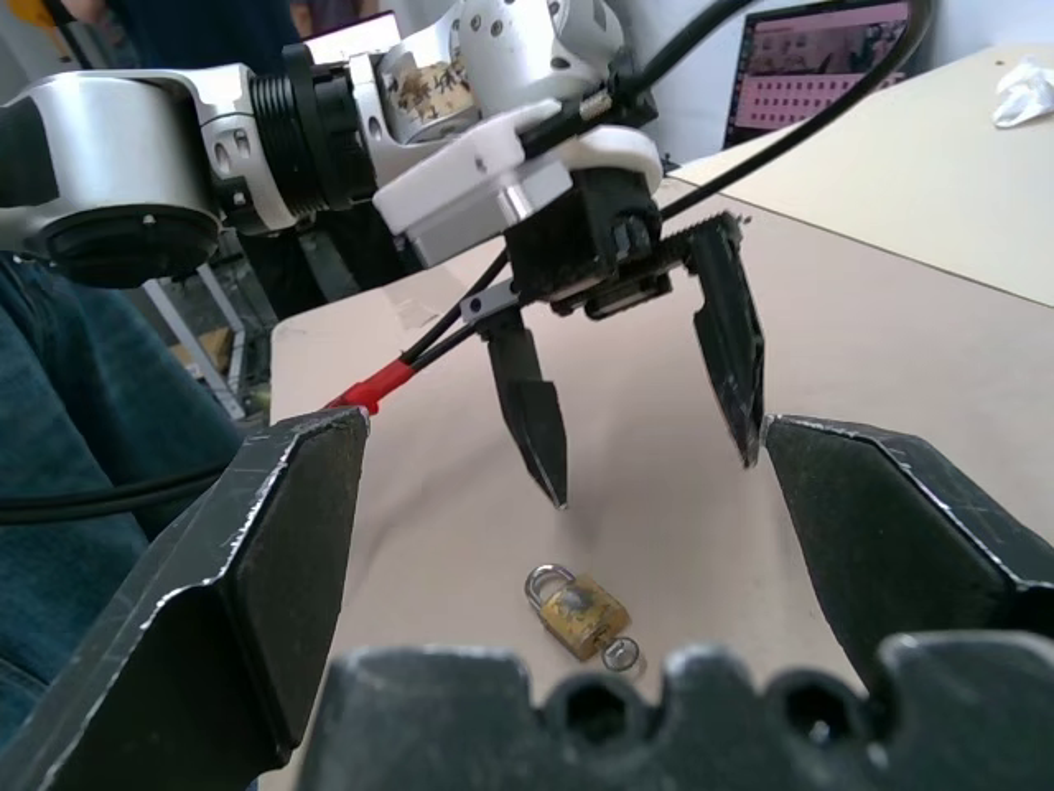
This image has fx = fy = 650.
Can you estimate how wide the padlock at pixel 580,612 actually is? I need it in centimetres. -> 2.3 cm, roughly.
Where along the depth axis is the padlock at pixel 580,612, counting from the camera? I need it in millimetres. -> Maybe 216 mm.
